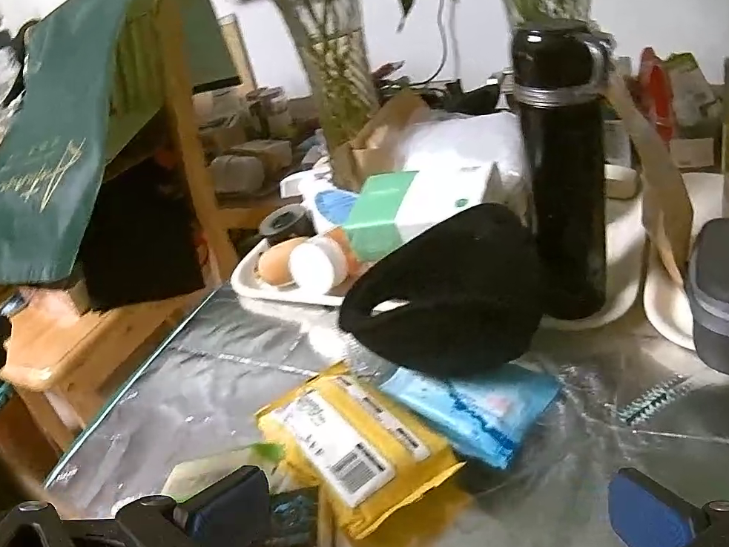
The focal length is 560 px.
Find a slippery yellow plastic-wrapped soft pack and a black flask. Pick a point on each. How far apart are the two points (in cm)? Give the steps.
Slippery yellow plastic-wrapped soft pack: pixel (347, 441), depth ≈ 35.6 cm
Black flask: pixel (561, 62), depth ≈ 33.0 cm
Gap across the image ≈ 28.5 cm
Depth gap = 35.6 − 33.0 = 2.6 cm
Distance = √(gap across the image² + depth gap²) = √(28.5² + 2.6²) = 28.6 cm
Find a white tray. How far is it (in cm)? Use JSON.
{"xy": [664, 300], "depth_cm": 45.2}
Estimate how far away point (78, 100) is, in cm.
67.8
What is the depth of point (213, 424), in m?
0.45
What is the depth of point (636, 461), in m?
0.36
